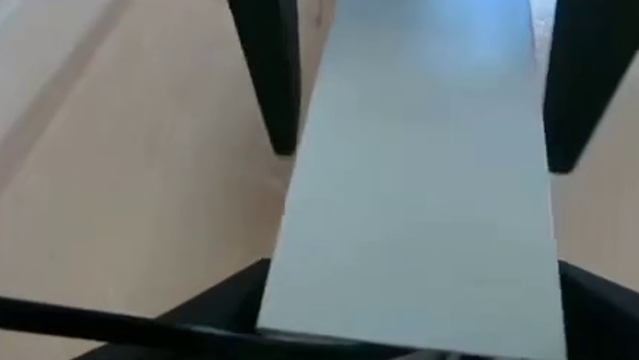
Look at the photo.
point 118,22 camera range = 8.5 in.
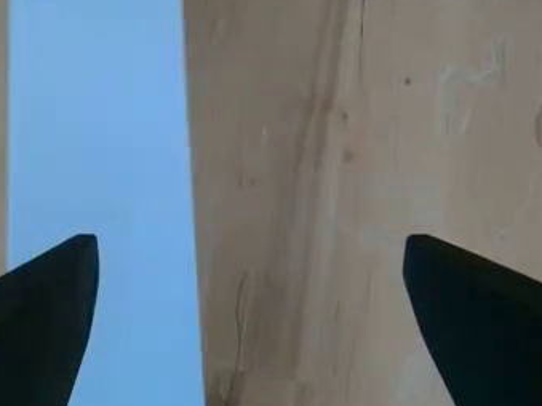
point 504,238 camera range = 8.5 in.
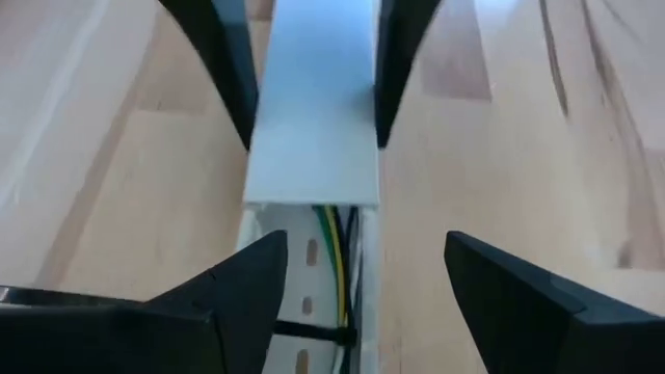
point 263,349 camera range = 3.4 in.
